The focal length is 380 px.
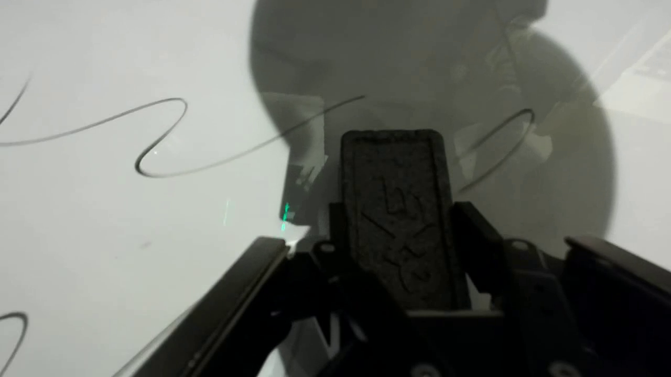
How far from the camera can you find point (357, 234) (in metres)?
0.157

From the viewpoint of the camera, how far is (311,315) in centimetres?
12.2

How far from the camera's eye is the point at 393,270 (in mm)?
150

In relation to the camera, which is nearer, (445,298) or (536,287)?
(536,287)

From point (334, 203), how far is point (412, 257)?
0.038 meters

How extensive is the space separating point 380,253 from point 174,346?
8.9 centimetres

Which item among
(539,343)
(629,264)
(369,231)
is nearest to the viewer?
(539,343)

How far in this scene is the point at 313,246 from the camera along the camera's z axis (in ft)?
0.408

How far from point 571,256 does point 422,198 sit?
6.1cm

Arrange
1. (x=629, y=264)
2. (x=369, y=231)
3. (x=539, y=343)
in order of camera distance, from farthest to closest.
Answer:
1. (x=369, y=231)
2. (x=629, y=264)
3. (x=539, y=343)

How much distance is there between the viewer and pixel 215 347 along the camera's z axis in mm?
83

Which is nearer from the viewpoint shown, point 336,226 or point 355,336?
point 355,336

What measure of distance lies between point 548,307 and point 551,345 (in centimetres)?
1.6

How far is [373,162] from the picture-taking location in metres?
0.173

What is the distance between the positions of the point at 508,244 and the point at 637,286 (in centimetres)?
3.4

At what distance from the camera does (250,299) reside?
9.8 cm

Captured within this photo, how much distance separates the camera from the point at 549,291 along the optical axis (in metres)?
0.096

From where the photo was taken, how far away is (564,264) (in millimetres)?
121

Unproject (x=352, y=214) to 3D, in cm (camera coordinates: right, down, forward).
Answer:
(0.7, 1.0, 15.3)

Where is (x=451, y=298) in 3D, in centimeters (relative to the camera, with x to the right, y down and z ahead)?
(4.4, 4.1, 14.4)

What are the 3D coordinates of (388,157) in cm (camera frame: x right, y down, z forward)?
(2.4, -1.4, 17.4)

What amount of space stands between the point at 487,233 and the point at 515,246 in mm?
13
